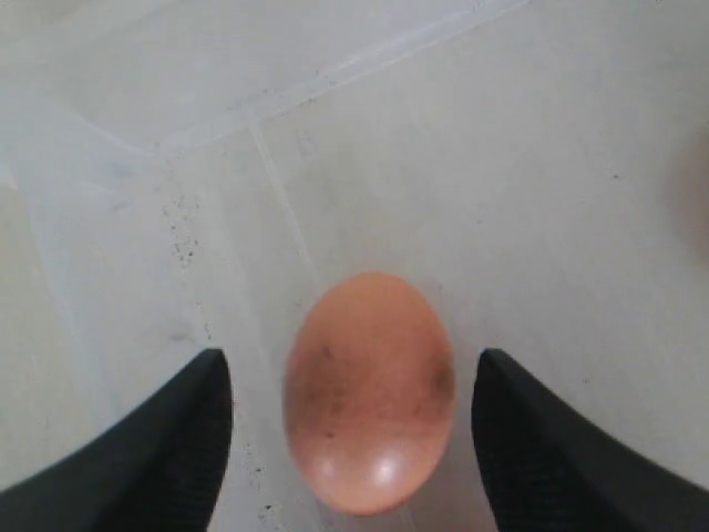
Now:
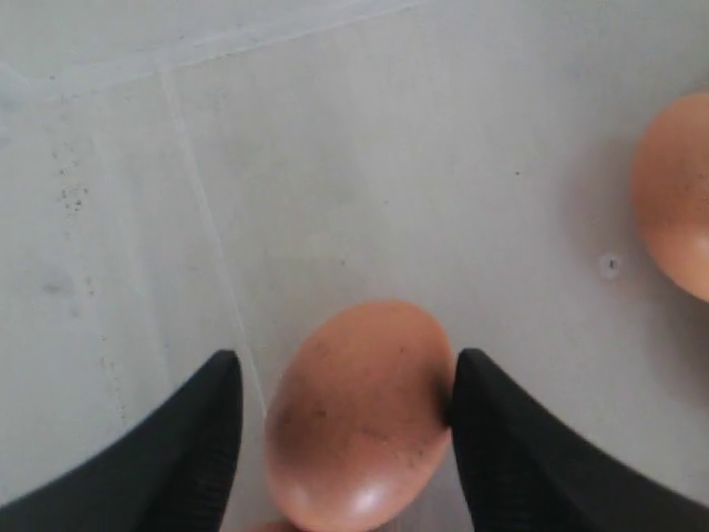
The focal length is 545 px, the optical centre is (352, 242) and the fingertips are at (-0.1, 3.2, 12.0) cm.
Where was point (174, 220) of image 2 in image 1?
[274, 257]
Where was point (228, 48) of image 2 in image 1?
[309, 93]
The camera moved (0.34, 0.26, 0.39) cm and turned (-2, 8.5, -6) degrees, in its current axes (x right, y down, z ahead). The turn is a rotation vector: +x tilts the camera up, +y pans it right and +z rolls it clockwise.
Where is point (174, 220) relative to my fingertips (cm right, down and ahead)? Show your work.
Same point in image 1: (274, 257)
Lens distortion: small
With the camera's turn undone = (274, 257) rotated by (2, -8.5, 6) degrees = (189, 225)
Parallax in x = 189 − 174 = 15 px
Pixels from centre = 189 − 352 = -163 px
Depth = (focal length × move right − pixels from centre × move ahead) / parallax = (545 × 0.34 − (-163) × 0.39) / 15 = (185.3 − (-63.57)) / 15 = 248.87 / 15 = 16.6 cm
Right of the camera = (x − centre x) × depth / focal length = (174 − 352) × 16.6 / 545 = -5.4 cm
Down from the camera = (y − centre y) × depth / focal length = (220 − 242) × 16.6 / 545 = -0.7 cm
From the fingertips = (right, down, depth) − fingertips = (-5.4, -0.7, 16.6) − (-0.1, 3.2, 12.0) = (-5.3, -3.9, 4.6) cm
Between the fingers? no
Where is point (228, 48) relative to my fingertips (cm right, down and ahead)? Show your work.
Same point in image 1: (309, 93)
Lens distortion: small, but the shift is too small to rely on once the turn is undone
Depth by eye ≈ 17.3 cm
Right of the camera = (x − centre x) × depth / focal length = (228 − 352) × 17.3 / 545 = -3.9 cm
Down from the camera = (y − centre y) × depth / focal length = (48 − 242) × 17.3 / 545 = -6.2 cm
From the fingertips = (right, down, depth) − fingertips = (-3.9, -6.2, 17.3) − (-0.1, 3.2, 12.0) = (-3.8, -9.4, 5.3) cm
Between the fingers? no
